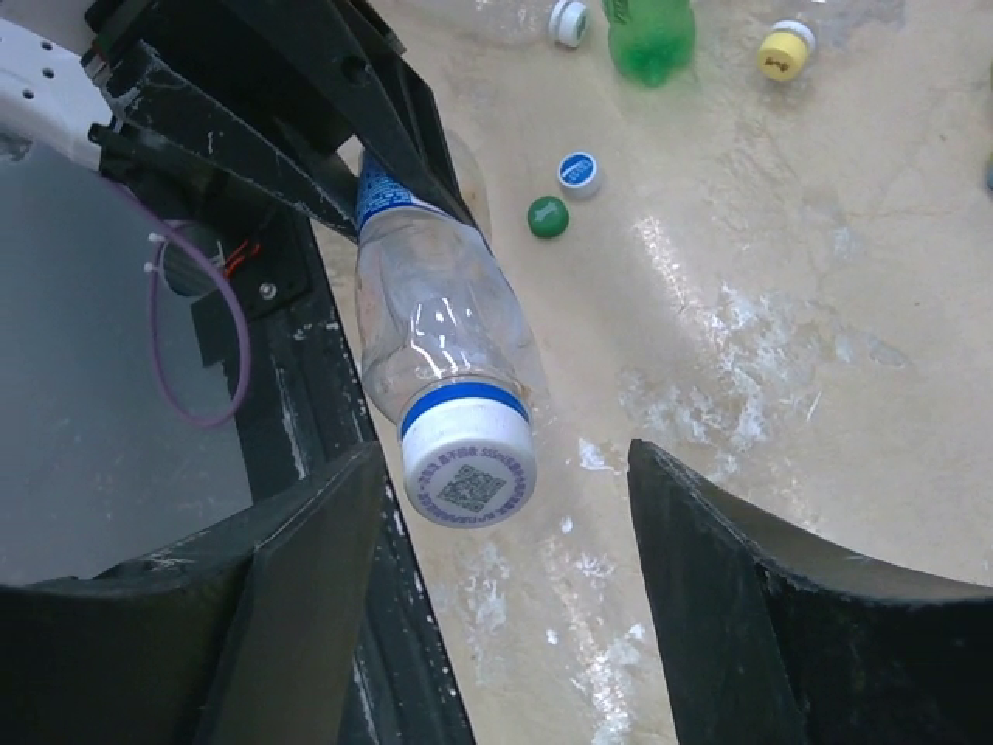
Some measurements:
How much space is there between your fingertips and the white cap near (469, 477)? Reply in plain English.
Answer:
It measures 0.019m.
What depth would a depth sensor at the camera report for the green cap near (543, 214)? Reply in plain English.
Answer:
Close to 0.440m.
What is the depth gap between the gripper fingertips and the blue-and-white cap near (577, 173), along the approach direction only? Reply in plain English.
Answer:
Still 0.315m.
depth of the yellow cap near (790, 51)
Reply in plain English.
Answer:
0.381m.
